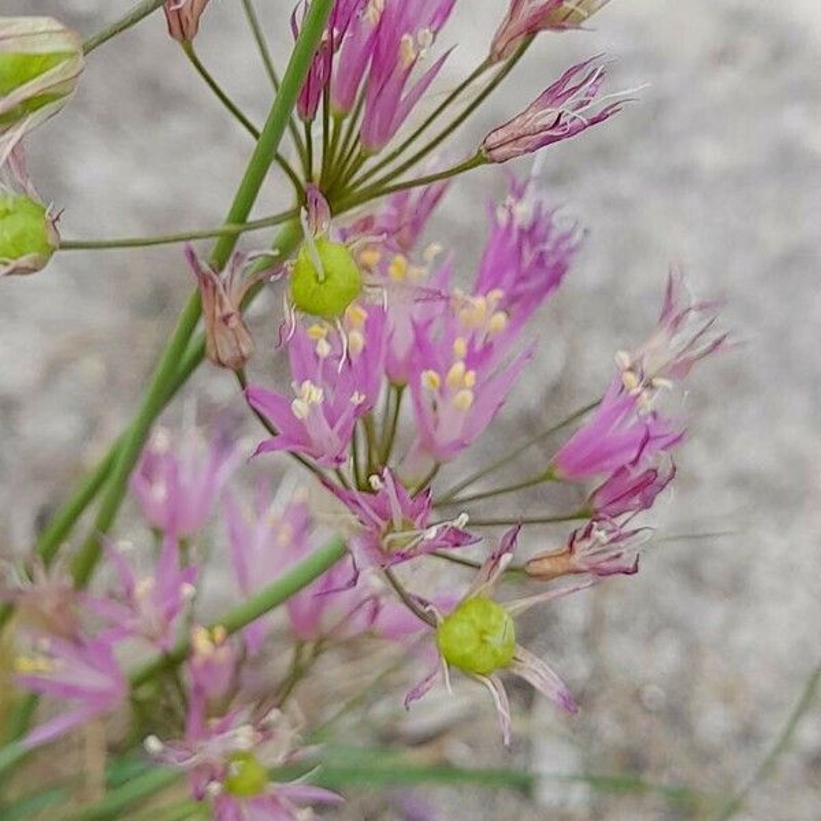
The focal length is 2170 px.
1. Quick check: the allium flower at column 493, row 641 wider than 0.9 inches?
No
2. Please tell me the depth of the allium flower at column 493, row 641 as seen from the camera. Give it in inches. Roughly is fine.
5
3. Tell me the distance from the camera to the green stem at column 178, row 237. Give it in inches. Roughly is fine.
5
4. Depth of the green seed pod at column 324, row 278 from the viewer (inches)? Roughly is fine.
5
